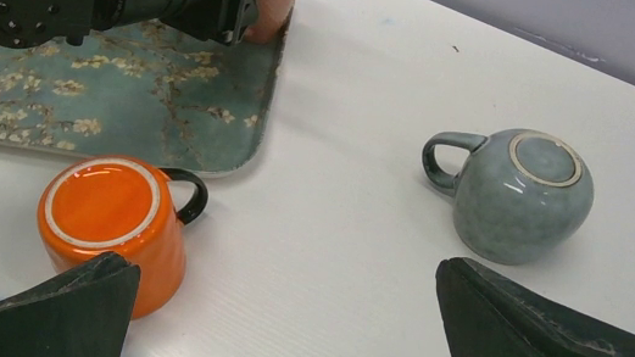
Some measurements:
To nudge the orange mug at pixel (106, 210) with the gripper, which way should the gripper head, right or left, from the camera's view?
A: left B: right
A
Suppose the picture is rotated 270 degrees clockwise. Is the orange mug then in the bottom or top half?
A: top B: bottom
B
